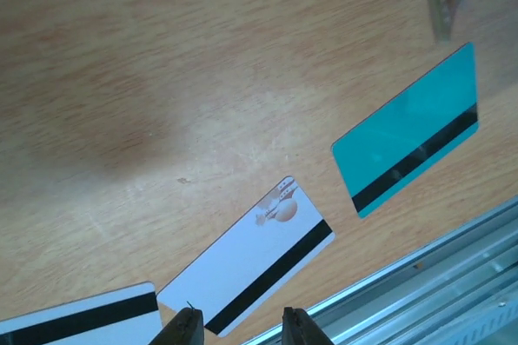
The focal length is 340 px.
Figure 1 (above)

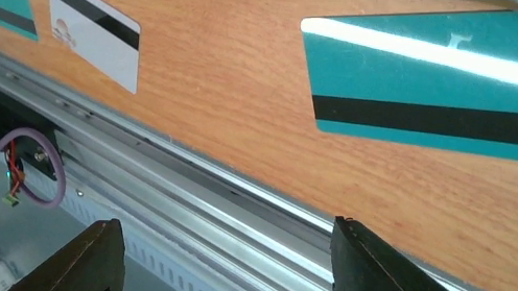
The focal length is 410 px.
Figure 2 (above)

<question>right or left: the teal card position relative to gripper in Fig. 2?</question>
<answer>right</answer>
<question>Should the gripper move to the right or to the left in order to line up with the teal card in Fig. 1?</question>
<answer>right</answer>
